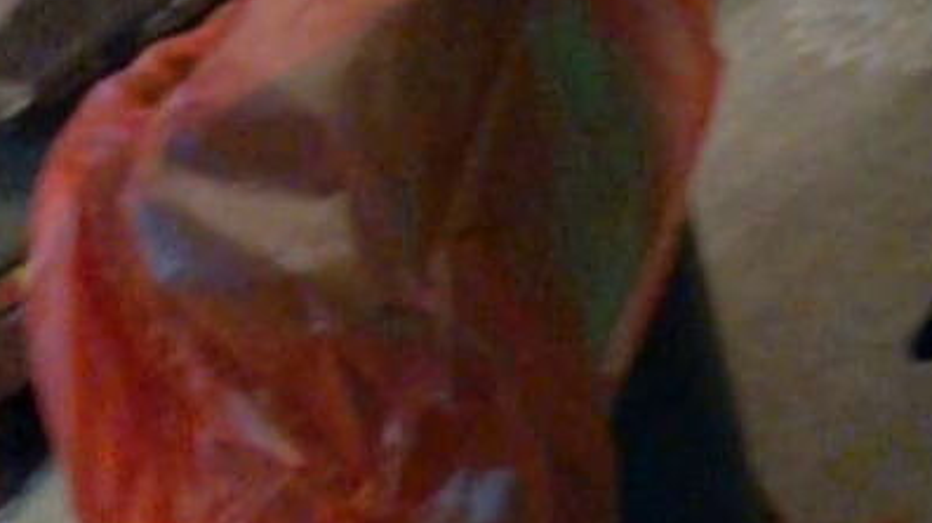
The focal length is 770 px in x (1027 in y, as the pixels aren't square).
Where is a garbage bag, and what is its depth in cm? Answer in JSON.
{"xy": [356, 243], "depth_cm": 20.6}
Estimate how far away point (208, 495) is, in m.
0.24
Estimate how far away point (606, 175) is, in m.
0.23
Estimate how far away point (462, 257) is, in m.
0.21
